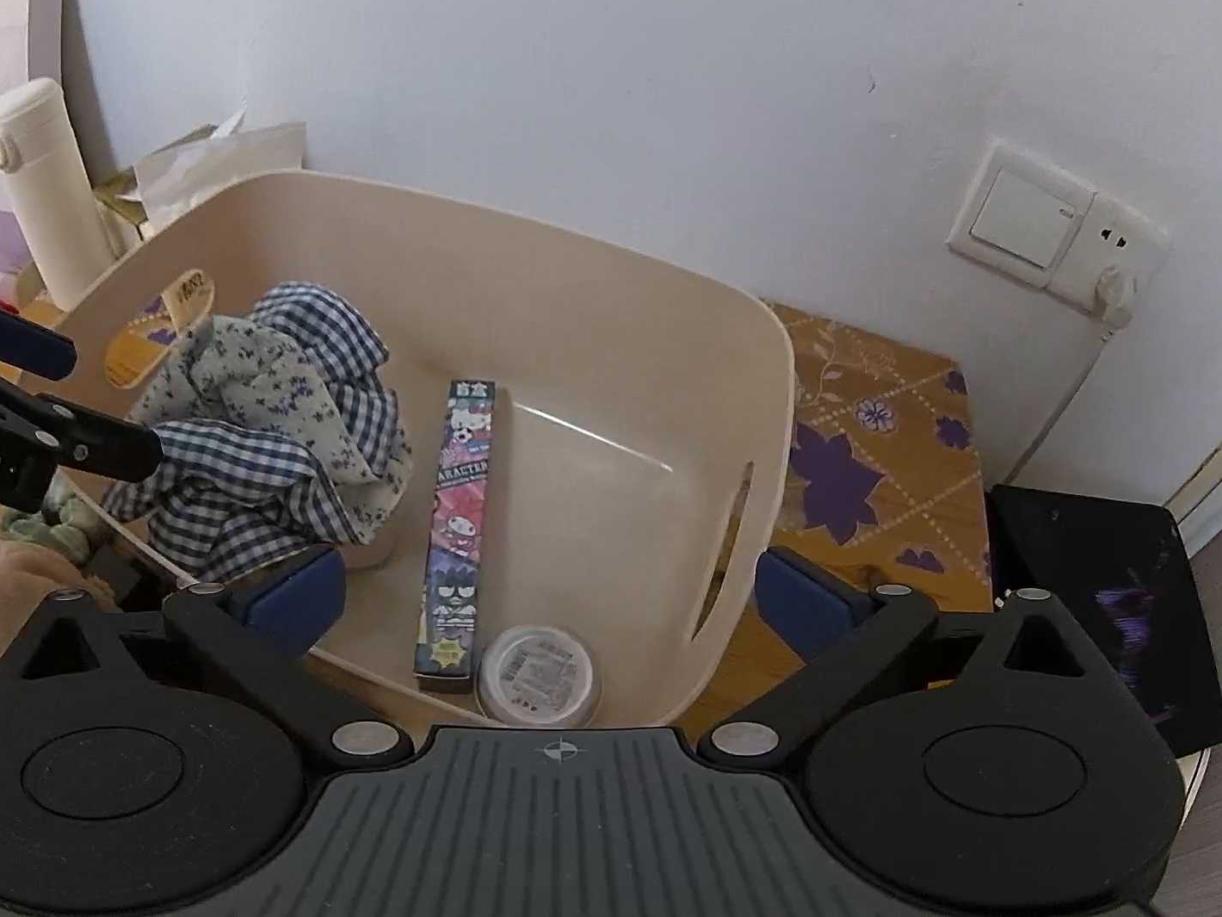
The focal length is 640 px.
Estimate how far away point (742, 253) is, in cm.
42.7
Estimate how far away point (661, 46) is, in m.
0.343
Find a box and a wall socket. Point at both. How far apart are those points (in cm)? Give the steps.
Box: pixel (461, 530), depth ≈ 27.5 cm
Wall socket: pixel (1106, 251), depth ≈ 31.7 cm
Gap in the image plane ≈ 44.9 cm
Depth gap = 31.7 - 27.5 = 4.2 cm
Distance = sqrt(gap in the image plane^2 + depth gap^2) = sqrt(44.9^2 + 4.2^2) = 45.1 cm
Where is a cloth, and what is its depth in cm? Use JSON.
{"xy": [280, 427], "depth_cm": 22.2}
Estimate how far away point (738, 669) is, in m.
0.264
